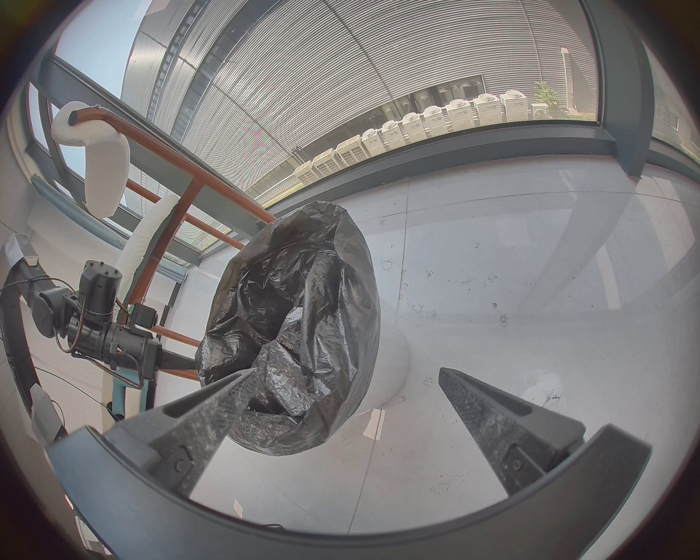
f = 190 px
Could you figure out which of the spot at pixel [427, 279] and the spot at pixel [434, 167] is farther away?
spot at pixel [434, 167]
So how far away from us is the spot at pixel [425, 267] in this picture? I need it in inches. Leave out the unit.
14.9
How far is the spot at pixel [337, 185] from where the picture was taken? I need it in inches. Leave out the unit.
24.3
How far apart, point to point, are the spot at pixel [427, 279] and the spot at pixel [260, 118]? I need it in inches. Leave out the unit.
28.9
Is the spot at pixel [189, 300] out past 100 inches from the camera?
nope
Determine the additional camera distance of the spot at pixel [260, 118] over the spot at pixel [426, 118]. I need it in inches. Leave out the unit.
3.1
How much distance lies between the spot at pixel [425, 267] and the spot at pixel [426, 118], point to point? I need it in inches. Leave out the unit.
17.1
